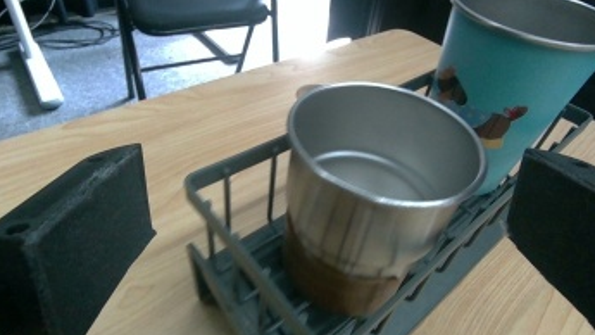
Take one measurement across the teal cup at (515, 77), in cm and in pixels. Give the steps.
Actual size ≈ 7.7 cm
Edges: (450, 19), (558, 115)
Size in pixels = √((558 − 450)² + (115 − 19)²) = 144 px
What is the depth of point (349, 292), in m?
0.163
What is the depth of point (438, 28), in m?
1.451
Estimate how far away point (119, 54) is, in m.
1.627
